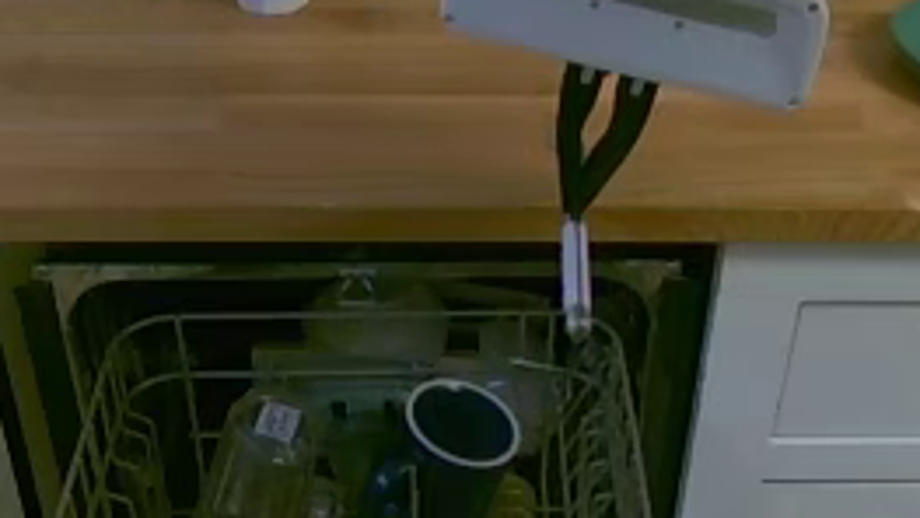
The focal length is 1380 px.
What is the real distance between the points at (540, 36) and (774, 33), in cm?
12.0
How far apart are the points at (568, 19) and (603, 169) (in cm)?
9.4
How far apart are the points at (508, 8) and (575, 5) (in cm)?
3.4
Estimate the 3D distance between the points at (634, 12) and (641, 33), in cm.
1.2
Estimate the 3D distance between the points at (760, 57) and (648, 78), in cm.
5.8
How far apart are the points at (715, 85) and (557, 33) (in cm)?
8.8
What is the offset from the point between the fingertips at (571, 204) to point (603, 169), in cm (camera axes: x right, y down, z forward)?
1.4, -1.6, -2.9
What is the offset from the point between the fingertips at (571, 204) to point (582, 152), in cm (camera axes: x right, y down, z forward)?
0.2, -2.6, -3.4
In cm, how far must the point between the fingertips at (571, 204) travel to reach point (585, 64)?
9.4
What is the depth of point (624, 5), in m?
0.710
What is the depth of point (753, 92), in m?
0.727
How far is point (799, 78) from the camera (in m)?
0.717
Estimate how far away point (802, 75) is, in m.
0.715
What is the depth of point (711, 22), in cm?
71.0
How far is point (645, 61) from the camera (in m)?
0.726
